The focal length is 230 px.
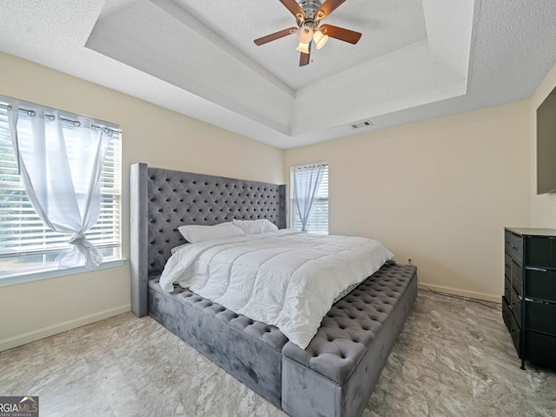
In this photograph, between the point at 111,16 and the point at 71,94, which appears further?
the point at 71,94

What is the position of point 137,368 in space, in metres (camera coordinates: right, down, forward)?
(-1.08, 1.24, 1.81)

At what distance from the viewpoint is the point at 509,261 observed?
2.06 meters

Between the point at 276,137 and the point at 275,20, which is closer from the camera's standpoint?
the point at 275,20

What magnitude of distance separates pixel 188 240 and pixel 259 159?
216 cm

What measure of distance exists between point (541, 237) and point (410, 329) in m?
1.33

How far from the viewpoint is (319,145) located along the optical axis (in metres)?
4.44

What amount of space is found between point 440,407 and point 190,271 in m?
2.26

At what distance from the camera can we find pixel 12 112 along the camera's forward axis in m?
2.12

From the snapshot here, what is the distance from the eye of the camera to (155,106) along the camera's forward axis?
308 centimetres

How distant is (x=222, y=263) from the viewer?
212cm

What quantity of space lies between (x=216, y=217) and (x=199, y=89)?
1.78m

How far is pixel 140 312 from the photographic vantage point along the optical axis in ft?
8.60

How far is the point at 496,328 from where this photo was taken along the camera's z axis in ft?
7.10

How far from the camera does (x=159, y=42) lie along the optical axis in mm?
2342

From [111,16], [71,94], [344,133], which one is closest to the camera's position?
[111,16]

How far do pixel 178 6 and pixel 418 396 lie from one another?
12.3 feet

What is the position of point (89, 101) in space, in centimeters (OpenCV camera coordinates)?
(-204, -117, 257)

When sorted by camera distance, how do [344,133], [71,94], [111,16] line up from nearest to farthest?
[111,16] < [71,94] < [344,133]

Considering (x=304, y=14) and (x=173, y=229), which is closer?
(x=304, y=14)

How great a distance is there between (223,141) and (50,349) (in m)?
3.15

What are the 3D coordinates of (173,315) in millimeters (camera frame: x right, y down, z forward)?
(-1014, 1053, 2268)

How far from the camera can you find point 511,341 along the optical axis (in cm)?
195
